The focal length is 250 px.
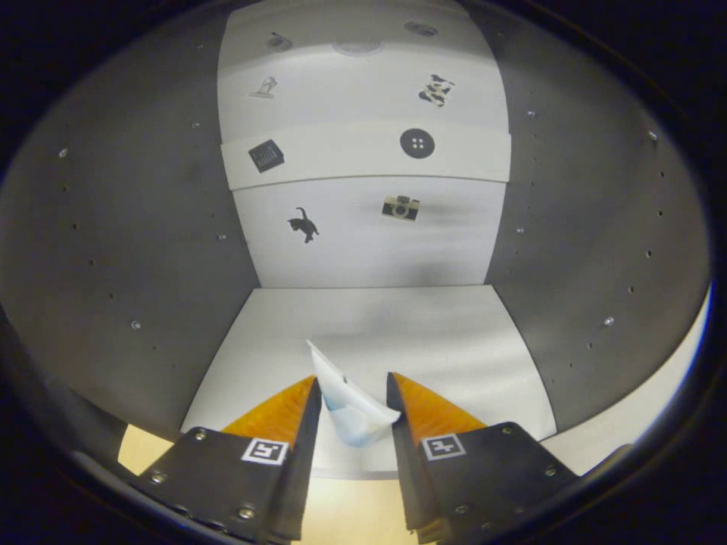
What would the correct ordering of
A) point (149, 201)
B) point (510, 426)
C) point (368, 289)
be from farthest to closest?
point (368, 289) > point (149, 201) > point (510, 426)

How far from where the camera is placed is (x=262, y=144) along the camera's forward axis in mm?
238

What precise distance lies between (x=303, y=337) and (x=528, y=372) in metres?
0.236

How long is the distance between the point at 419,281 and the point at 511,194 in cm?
18.4

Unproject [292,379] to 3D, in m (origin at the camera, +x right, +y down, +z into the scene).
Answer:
(-0.064, 0.112, 0.201)

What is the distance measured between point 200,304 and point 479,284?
34.3 centimetres

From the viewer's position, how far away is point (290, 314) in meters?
0.282

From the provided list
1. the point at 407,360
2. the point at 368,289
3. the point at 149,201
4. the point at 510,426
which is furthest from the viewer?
the point at 368,289

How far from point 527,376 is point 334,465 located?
193 millimetres

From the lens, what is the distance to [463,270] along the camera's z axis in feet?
1.074

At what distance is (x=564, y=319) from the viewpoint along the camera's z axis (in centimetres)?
15.8

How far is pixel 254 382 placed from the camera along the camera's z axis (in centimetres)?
19.5

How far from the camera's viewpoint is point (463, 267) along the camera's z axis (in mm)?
324

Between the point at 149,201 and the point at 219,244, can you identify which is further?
the point at 219,244

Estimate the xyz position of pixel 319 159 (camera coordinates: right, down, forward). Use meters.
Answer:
(-0.048, -0.147, 0.251)

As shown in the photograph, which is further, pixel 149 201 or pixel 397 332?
pixel 397 332

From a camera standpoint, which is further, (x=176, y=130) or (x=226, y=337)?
(x=226, y=337)

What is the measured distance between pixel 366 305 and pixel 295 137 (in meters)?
0.241

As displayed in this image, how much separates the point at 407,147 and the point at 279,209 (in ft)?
0.570

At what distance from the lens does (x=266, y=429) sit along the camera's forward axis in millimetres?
77

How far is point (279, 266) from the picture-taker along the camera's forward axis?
13.29 inches

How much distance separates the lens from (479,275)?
0.330 m

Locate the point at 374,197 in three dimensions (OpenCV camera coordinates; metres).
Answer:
(0.013, -0.099, 0.276)
